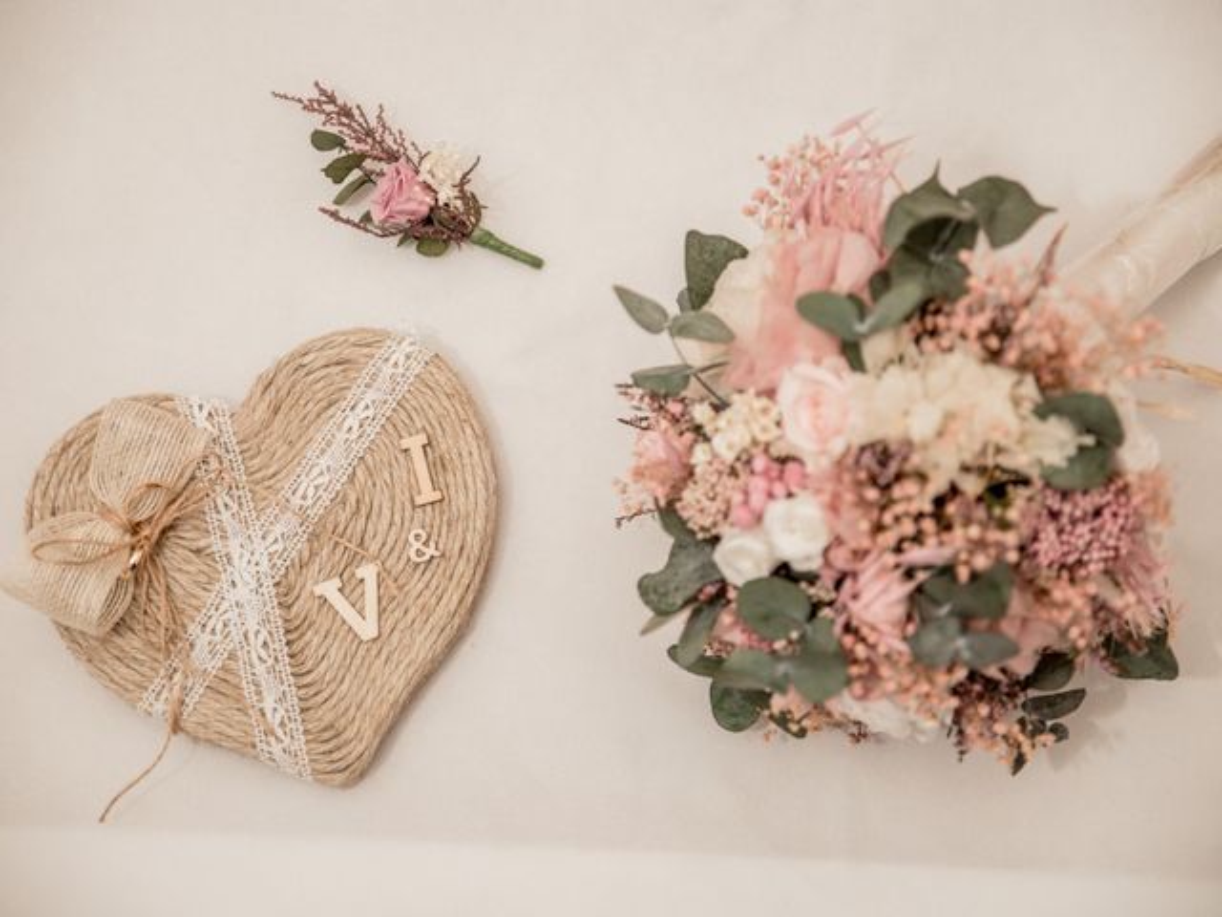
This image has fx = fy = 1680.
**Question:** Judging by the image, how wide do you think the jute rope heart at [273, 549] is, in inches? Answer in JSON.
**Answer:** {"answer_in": 6.9}

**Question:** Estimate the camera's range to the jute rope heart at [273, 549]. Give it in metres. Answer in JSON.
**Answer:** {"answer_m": 0.648}

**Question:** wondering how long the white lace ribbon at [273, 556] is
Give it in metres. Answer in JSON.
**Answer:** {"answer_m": 0.164}

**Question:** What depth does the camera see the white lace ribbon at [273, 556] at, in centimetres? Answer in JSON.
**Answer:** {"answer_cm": 64.8}

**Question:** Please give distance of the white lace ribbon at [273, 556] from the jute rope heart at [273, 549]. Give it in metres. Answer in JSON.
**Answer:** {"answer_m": 0.003}

